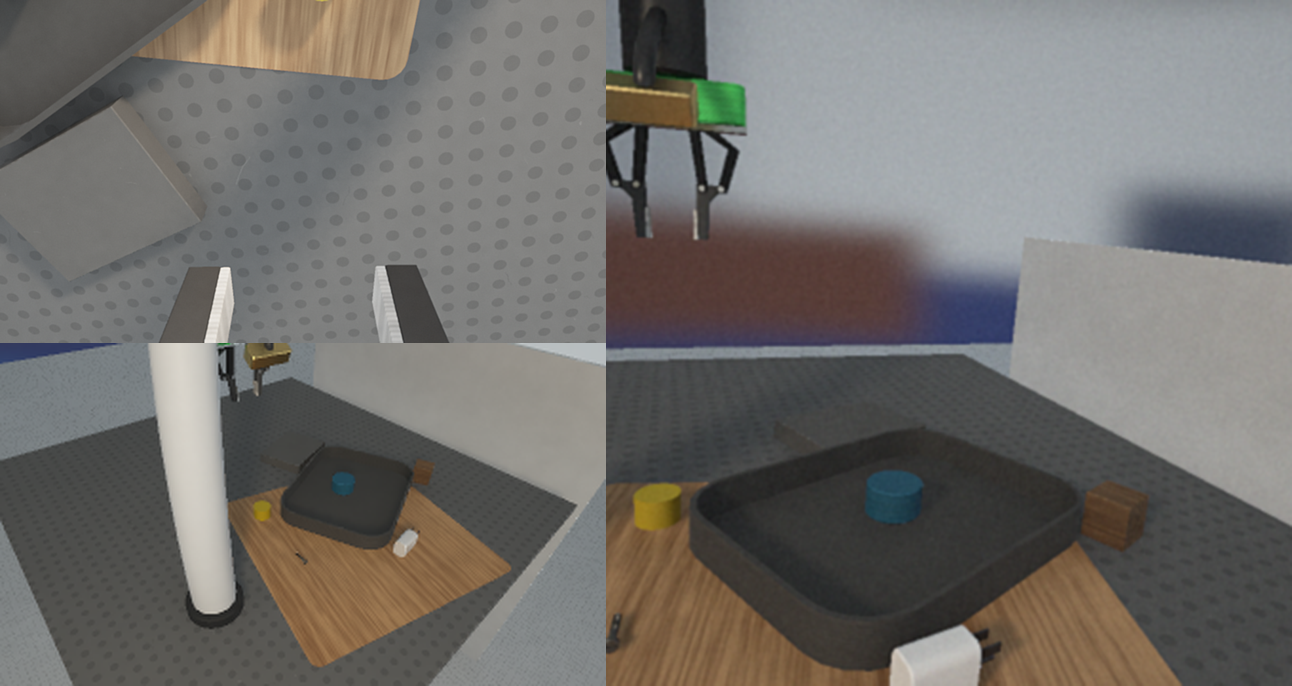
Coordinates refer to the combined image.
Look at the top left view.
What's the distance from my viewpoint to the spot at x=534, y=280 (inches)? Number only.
16.3
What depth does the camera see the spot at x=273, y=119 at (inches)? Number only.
13.5
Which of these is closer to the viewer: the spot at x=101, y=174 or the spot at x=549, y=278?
spot at x=101, y=174
